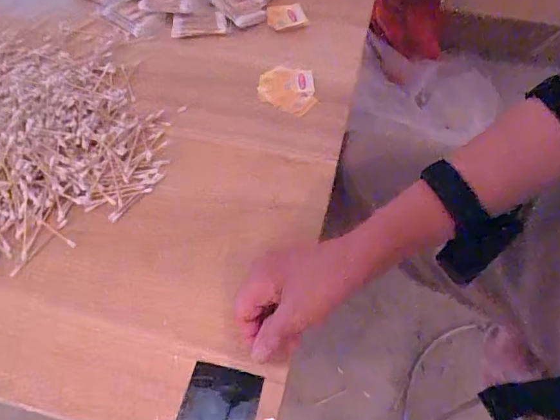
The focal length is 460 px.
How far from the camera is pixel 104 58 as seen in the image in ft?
1.954

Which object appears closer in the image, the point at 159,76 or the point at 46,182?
the point at 46,182

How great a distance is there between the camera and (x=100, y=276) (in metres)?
0.455

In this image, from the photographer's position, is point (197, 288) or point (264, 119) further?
point (264, 119)

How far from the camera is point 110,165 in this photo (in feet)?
1.640

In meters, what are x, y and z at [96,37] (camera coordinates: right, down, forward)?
(-0.254, -0.239, 0.622)

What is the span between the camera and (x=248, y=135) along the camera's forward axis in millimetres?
543

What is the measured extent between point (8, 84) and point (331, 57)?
400mm

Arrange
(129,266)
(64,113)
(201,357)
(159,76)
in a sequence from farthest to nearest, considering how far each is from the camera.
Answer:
1. (159,76)
2. (64,113)
3. (129,266)
4. (201,357)

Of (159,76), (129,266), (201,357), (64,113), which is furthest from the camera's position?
(159,76)

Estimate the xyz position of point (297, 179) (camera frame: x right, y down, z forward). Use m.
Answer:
(0.019, -0.034, 0.501)

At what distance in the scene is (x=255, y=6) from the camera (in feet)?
2.081

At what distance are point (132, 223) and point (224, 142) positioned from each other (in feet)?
0.459

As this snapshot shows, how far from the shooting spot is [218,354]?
412mm

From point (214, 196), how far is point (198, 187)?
21 mm

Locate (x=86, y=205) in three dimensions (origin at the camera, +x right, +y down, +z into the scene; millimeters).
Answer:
(-201, -6, 486)

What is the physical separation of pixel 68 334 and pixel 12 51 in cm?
41.2

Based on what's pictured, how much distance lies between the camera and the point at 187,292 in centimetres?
44.2

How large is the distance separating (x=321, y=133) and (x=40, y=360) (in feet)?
1.176

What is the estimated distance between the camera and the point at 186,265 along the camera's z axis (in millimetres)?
455

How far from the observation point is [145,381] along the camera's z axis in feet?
1.338

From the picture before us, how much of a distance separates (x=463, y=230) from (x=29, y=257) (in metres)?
0.407

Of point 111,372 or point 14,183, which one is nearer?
point 111,372
